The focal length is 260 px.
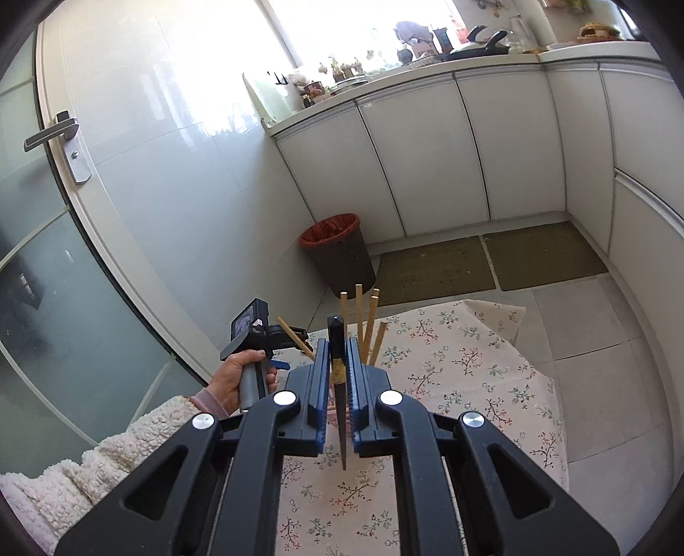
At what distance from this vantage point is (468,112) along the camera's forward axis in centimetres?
74.0

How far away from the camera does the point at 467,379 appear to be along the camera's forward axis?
372mm

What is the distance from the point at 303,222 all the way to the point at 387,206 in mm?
380

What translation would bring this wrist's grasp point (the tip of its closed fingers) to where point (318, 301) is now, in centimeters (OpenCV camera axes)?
(-8.6, 4.7, 105.8)

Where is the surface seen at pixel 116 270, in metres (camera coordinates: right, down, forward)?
(-0.394, -0.023, 0.346)

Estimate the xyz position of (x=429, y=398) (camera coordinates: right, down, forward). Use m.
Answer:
(0.148, 0.186, 0.377)

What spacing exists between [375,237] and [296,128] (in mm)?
617

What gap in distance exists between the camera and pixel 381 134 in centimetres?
90.0

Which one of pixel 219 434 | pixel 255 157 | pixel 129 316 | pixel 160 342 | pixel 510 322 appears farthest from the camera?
pixel 255 157

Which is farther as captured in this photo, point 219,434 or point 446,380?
point 446,380

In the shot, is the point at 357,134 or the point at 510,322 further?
the point at 357,134

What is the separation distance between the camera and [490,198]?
932 mm

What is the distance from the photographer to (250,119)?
888mm

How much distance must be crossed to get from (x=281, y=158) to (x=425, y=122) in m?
0.63

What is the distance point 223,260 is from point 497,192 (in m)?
1.06

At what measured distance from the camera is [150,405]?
0.37m

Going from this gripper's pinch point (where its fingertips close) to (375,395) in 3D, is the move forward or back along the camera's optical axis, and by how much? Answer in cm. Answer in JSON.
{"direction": "back", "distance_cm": 4.9}

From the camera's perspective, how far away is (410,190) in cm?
102.2

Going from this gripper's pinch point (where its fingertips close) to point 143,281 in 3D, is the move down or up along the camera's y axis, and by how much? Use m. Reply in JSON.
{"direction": "up", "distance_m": 0.039}

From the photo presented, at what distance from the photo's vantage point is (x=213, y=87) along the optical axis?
70.3 centimetres

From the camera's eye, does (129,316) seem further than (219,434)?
Yes

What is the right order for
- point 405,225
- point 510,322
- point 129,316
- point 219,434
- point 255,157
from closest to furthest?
1. point 219,434
2. point 129,316
3. point 510,322
4. point 255,157
5. point 405,225

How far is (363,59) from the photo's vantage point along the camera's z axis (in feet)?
3.70

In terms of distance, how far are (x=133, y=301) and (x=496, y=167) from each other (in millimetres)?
1213

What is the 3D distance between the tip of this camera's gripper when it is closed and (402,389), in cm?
33.4

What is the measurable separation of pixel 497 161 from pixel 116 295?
1244 millimetres

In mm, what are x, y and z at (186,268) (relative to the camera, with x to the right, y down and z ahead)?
(-399, -37, 615)
